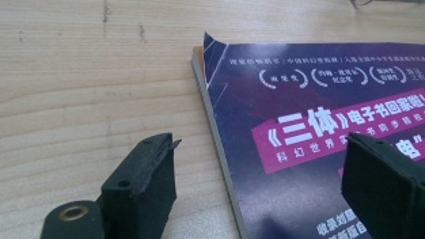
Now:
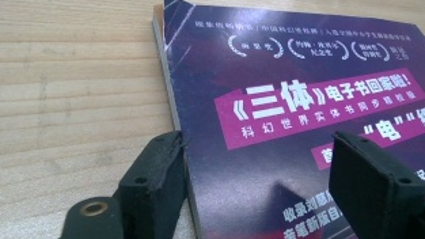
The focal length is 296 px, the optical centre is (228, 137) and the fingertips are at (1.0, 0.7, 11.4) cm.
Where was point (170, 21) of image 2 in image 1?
[209, 61]
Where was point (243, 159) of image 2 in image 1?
[280, 181]
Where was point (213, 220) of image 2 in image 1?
[258, 235]
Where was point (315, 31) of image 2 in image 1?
[335, 60]
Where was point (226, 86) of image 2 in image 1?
[260, 117]
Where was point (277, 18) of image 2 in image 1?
[300, 50]
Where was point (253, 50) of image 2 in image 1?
[281, 83]
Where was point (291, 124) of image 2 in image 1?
[319, 148]
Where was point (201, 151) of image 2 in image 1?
[244, 176]
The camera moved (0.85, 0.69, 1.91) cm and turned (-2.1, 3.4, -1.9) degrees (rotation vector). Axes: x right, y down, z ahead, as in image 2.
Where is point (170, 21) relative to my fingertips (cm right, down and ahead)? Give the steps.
In image 1: (209, 61)
Lens distortion: small
Corrected for the turn = (209, 61) rotated by (2.1, -3.4, 1.9) degrees = (194, 48)
Parallax in y = 48 − 21 = 27 px
Pixels from centre = 48 − 137 = -89 px
Depth = (focal length × move down − pixels from centre × move ahead) / parallax = (296 × 0.69 − (-89) × 1.91) / 27 = (204.24 − (-169.99)) / 27 = 374.23 / 27 = 13.9 cm
Right of the camera = (x − centre x) × depth / focal length = (170 − 228) × 13.9 / 296 = -2.7 cm
Down from the camera = (y − centre y) × depth / focal length = (21 − 137) × 13.9 / 296 = -5.4 cm
From the fingertips = (right, down, depth) − fingertips = (-2.7, -5.4, 13.9) − (1.0, 0.7, 11.4) = (-3.7, -6.1, 2.5) cm
Is that point where the fingertips would close? no
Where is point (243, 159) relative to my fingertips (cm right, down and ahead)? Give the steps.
In image 1: (280, 181)
Lens distortion: small
Corrected for the turn = (280, 181) rotated by (2.1, -3.4, 1.9) degrees = (261, 171)
Parallax in x = 261 − 243 = 18 px
Pixels from centre = 261 − 228 = 33 px
Depth = (focal length × move right − pixels from centre × move ahead) / parallax = (296 × 0.85 − 33 × 1.91) / 18 = (251.6 − 63.03) / 18 = 188.57 / 18 = 10.5 cm
Right of the camera = (x − centre x) × depth / focal length = (243 − 228) × 10.5 / 296 = 0.5 cm
Down from the camera = (y − centre y) × depth / focal length = (159 − 137) × 10.5 / 296 = 0.8 cm
From the fingertips = (right, down, depth) − fingertips = (0.5, 0.8, 10.5) − (1.0, 0.7, 11.4) = (-0.5, 0.1, -0.9) cm
Is that point where the fingertips would close? yes
